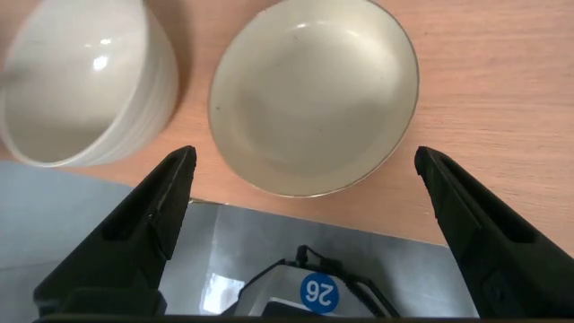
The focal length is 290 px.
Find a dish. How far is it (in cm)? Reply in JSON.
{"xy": [313, 94], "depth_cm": 23.2}
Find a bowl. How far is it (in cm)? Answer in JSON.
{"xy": [85, 81], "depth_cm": 27.9}
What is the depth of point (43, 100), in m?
0.261
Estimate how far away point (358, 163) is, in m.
0.205
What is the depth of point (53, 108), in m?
0.265
